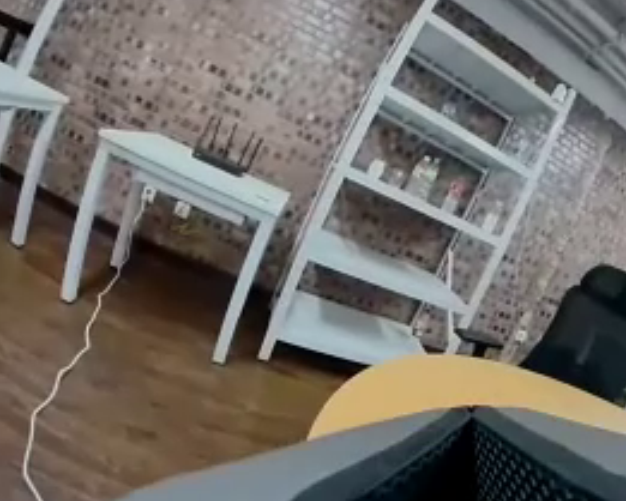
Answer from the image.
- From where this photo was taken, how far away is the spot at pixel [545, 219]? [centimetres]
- ~228 cm.
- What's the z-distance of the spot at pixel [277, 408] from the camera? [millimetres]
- ~1539 mm.
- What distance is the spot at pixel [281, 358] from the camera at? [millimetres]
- ~1914 mm.
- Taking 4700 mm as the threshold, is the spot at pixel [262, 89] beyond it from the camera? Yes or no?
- No.
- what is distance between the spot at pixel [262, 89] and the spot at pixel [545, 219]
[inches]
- ~84 in.
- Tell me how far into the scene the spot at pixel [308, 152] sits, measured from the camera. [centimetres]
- ~224 cm.
